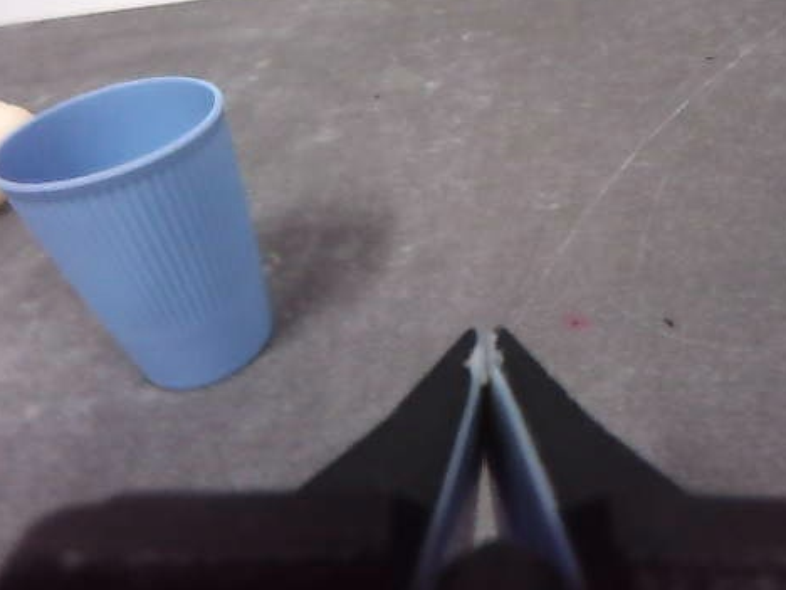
Along the approach direction, how far is the cup seen at (121, 179) past the fingertips?
Answer:
Looks like 117 mm.
teleop check: sideways distance from claw to the cup seen at (121, 179)?
Answer:
Roughly 118 mm to the left.
